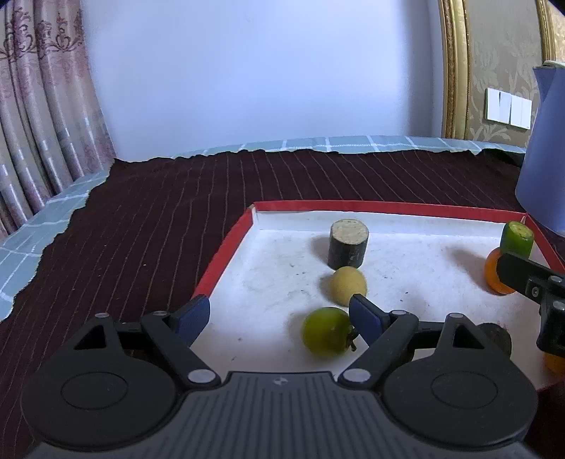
Which one's further back, the point at column 331, row 208 or the point at column 166, row 27?

the point at column 166, row 27

What's the distance to the point at column 209, row 256 from the camera position, in inches? No need to be exact.

approximately 10 inches

Measure how much further back the point at column 272, row 182 is relative to the point at column 275, row 224. In inches, please. No need to be exact.

approximately 4 inches

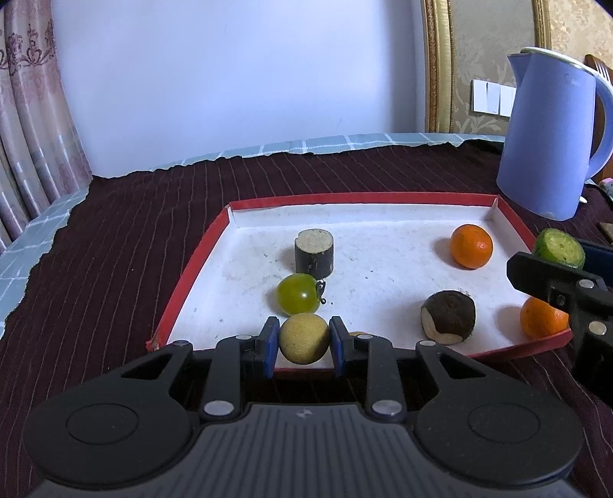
Which one's further back, the point at column 350, row 267 or the point at column 312, row 458?

the point at column 350, row 267

What's the distance to the point at column 354, row 166 from the camera position, in inches? No need to be exact.

approximately 17 inches

Measure how much further back the point at column 537, row 346 is relative to the point at column 287, row 466. In inches, please. No need to be exact.

approximately 4 inches

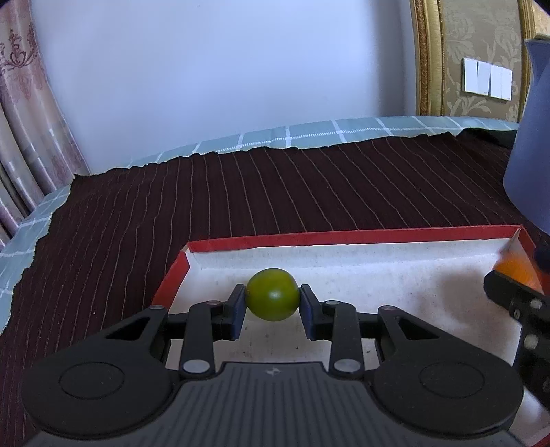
Which one's further back, the point at column 240, row 224 or the point at column 265, row 370?

the point at column 240, row 224

What's the distance to the point at column 91, row 63 from the camera position, in inches? No need to be exact.

approximately 22 inches

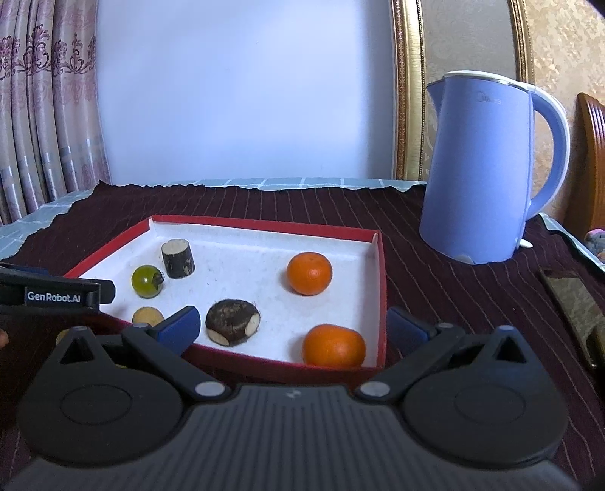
Which one's further back, the point at column 396, row 247 or the point at column 230, row 16?

the point at column 230, row 16

What's the distance to the point at column 372, row 278 from the camera position, in inches? No need to be exact.

approximately 10 inches

